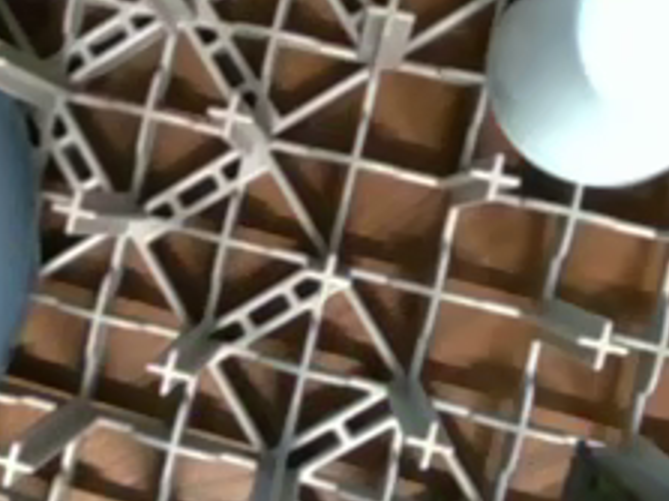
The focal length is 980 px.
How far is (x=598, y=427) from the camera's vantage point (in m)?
0.35

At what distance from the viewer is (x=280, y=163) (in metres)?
0.35

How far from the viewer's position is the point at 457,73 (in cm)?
34.7

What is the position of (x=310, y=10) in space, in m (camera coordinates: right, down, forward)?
(-0.009, -0.087, 0.351)

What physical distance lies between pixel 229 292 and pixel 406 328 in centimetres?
6.4

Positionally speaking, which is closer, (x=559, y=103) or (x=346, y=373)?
(x=559, y=103)

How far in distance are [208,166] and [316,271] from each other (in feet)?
0.18

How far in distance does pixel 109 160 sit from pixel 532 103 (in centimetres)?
15.1

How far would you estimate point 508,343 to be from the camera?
35.6 centimetres

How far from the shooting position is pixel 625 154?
11.26 inches

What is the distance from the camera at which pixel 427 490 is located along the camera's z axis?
35.6 centimetres

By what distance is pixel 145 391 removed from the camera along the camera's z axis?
0.36 meters

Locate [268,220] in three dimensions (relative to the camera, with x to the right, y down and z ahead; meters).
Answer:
(-0.025, -0.011, 0.354)

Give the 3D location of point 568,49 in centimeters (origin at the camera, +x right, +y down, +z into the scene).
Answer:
(6.1, -5.3, 26.5)

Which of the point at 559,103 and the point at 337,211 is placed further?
the point at 337,211

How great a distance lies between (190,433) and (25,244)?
0.310 ft

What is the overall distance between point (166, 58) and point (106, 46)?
2.5 cm

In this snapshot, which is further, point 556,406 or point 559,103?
point 556,406

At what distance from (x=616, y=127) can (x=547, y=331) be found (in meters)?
0.10

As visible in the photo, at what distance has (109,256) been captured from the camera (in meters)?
0.35

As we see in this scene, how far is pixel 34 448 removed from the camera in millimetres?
299
